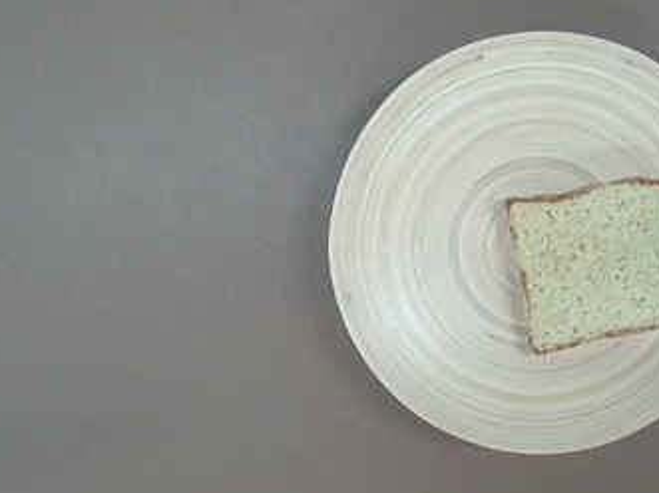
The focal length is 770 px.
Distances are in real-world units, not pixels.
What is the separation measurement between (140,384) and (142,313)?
5.9cm

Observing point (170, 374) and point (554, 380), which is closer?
point (554, 380)

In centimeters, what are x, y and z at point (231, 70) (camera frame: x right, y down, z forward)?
(-7.0, -13.0, 60.5)

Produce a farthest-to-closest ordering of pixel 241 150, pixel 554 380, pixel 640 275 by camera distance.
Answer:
1. pixel 241 150
2. pixel 554 380
3. pixel 640 275

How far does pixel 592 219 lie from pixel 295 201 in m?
0.224

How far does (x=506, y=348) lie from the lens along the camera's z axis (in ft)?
1.866

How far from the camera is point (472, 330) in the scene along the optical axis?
57.2 centimetres

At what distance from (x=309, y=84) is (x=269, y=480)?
0.315 metres

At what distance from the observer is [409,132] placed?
553 millimetres

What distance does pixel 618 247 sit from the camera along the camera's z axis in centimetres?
52.7

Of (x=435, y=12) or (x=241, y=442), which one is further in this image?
(x=241, y=442)

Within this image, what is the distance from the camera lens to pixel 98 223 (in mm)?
636

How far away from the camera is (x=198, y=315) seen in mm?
628

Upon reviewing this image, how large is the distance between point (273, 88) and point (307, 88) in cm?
2.5

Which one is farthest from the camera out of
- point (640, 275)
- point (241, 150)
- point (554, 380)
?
point (241, 150)

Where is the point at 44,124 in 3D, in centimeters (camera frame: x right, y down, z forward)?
(-21.3, -9.1, 63.6)

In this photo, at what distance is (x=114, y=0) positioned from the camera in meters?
0.616

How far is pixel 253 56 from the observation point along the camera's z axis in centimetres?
60.1

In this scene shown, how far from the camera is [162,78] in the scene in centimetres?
61.5

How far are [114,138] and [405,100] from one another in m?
0.230

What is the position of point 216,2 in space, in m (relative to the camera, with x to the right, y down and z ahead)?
(-0.081, -0.178, 0.602)

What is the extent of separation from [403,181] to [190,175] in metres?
0.168

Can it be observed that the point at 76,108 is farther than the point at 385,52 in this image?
Yes
